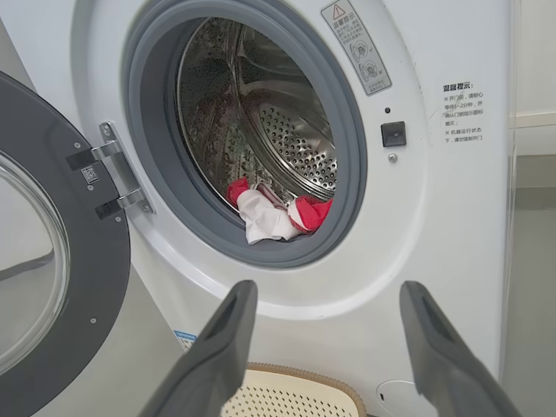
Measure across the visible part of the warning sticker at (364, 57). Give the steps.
Physical size ≈ 7.9 cm
Opposite edges: (333, 3), (382, 89)
Size in the image = √((382 - 333)² + (89 - 3)²) = 99 px
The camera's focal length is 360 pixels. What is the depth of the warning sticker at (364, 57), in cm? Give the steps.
Depth = focal length · physical size / size in the image = 360 · 7.9 / 99 = 28.7 cm
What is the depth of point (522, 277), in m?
0.727
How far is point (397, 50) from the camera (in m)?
0.283
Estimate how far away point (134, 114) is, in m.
0.442
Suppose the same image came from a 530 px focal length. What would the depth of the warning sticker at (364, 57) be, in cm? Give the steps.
Depth = focal length · physical size / size in the image = 530 · 7.9 / 99 = 42.3 cm
